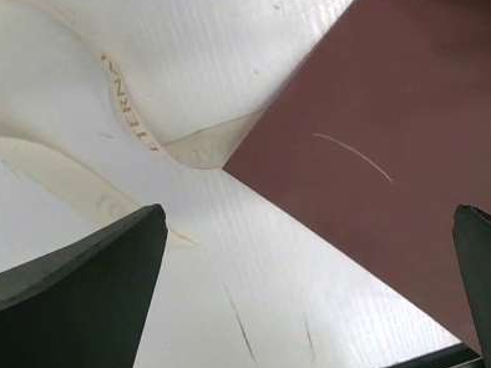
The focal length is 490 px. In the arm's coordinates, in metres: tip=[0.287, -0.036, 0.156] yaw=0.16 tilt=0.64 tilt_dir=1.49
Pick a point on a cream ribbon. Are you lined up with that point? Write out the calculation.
Cream ribbon: pixel (206, 149)
Where the gripper would land, going straight down: (265, 127)
Gap right in the image ~ -0.034 m
Gap up in the image ~ -0.011 m
Image right, in the arm's axes = (cos(yaw), sin(yaw)) = (cos(0.16), sin(0.16)) = (0.987, 0.159)
Image up, in the arm's axes = (-sin(yaw), cos(yaw)) = (-0.159, 0.987)
Move = gap right * image right + gap up * image up = -0.034 * (0.987, 0.159) + (-0.011) * (-0.159, 0.987) = (-0.032, -0.016) m
New position = tip + move = (0.287, -0.036) + (-0.032, -0.016) = (0.255, -0.052) m
Distance to move = sqrt((-0.032)**2 + (-0.016)**2) = 0.036 m
Lined up (within 0.02 m)? 0.036 >= 0.02, so no
